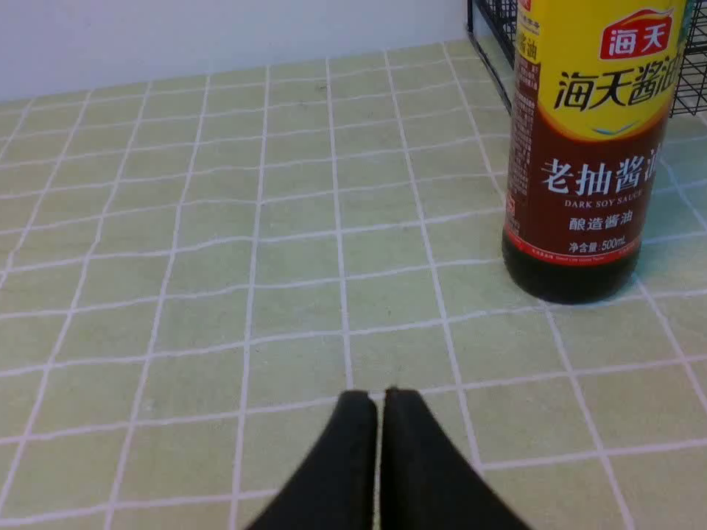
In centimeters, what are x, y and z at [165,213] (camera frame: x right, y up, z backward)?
(-11.6, 3.2, -41.5)

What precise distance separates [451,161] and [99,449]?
26.4cm

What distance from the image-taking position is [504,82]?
49.4cm

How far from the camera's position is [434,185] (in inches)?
16.09

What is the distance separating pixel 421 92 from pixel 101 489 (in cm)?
35.3

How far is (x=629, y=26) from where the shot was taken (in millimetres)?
227

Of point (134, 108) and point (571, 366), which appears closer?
point (571, 366)

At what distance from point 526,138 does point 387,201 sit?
134 mm

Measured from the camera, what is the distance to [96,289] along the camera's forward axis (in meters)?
0.367

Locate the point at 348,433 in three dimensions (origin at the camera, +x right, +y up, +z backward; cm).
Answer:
(-0.1, -2.5, -9.7)

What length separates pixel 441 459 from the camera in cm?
8.9

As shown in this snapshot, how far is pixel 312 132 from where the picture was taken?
47.3 cm

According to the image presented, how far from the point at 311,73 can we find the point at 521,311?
12.14 inches

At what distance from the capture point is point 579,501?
24.7 centimetres

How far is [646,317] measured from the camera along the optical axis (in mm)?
310

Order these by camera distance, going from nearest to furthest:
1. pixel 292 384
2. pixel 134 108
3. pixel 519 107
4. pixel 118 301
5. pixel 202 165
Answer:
pixel 519 107, pixel 292 384, pixel 118 301, pixel 202 165, pixel 134 108

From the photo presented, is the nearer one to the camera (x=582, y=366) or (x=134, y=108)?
(x=582, y=366)

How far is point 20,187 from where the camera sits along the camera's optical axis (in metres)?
0.455

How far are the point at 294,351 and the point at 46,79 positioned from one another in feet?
1.253

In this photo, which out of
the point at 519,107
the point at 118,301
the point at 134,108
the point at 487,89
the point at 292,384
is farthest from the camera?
the point at 134,108

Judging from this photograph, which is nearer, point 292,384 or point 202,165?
point 292,384

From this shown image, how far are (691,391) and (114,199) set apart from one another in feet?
1.138

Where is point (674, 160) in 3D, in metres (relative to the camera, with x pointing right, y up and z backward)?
(0.193, 0.063, -0.399)
